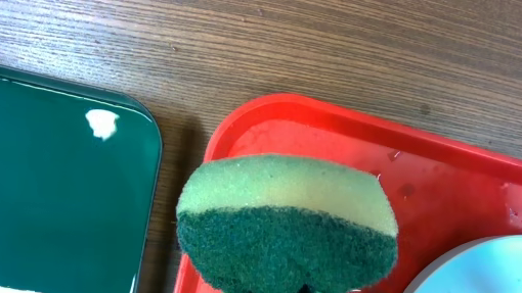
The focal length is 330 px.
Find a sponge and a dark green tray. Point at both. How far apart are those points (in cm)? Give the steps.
Sponge: at (288, 223), depth: about 8.0 cm
Dark green tray: at (58, 143), depth: about 19.3 cm
Gap in the image plane: about 13.6 cm
Depth gap = 19.3 - 8.0 = 11.3 cm
Distance = sqrt(gap in the image plane^2 + depth gap^2) = sqrt(13.6^2 + 11.3^2) = 17.7 cm
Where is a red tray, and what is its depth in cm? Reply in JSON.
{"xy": [468, 194], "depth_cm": 24.0}
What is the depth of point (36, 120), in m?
0.189
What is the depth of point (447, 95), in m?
0.227
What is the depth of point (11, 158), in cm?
19.1
